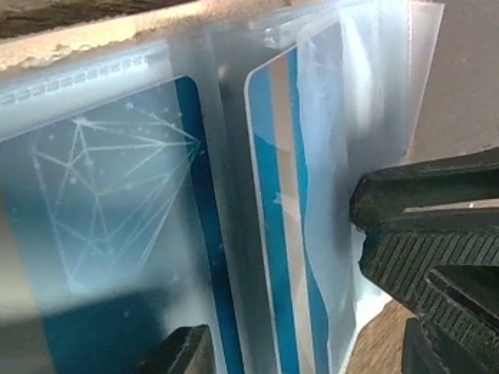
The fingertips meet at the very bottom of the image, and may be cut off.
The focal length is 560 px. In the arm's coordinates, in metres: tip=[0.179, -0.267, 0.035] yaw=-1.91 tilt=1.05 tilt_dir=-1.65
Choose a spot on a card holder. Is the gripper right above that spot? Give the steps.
Card holder: pixel (217, 136)
Spot straight below the gripper: (212, 327)
Offset right in the image ≈ 0.003 m
Offset up in the image ≈ 0.036 m
Image right, in the arm's axes = (cos(yaw), sin(yaw)) = (cos(-1.91), sin(-1.91)) = (-0.333, -0.943)
Image up, in the arm's axes = (-sin(yaw), cos(yaw)) = (0.943, -0.333)
Move = offset right · image right + offset up · image up = 0.003 · (-0.333, -0.943) + 0.036 · (0.943, -0.333) = (0.033, -0.015) m
Target = tip + move = (0.179, -0.267) + (0.033, -0.015) = (0.212, -0.282) m
Distance to move = √(0.033² + (-0.015)²) = 0.036 m
Lined up (within 0.02 m)? 0.036 ≥ 0.02, so no
